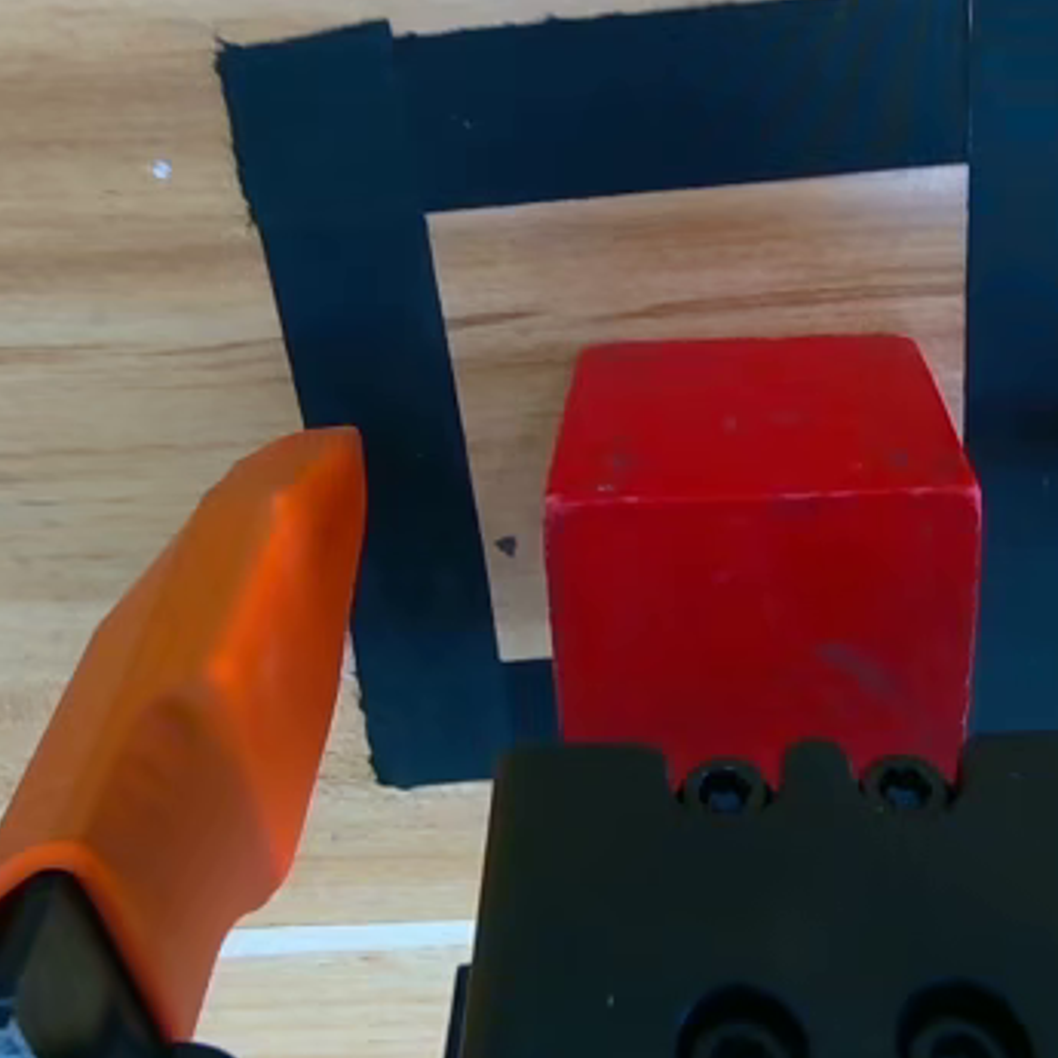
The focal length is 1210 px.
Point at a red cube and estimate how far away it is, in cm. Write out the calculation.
Pixel: (762, 501)
Edge pixels: (547, 558), (976, 558)
Span in the image = 976 − 547 = 429 px
Real span ≈ 3.8 cm
Depth = focal length × real span ÷ span in the image = 1210 × 3.8 ÷ 429 = 10.7 cm
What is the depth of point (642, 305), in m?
0.143
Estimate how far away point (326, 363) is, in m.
0.147
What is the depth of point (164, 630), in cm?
10.0
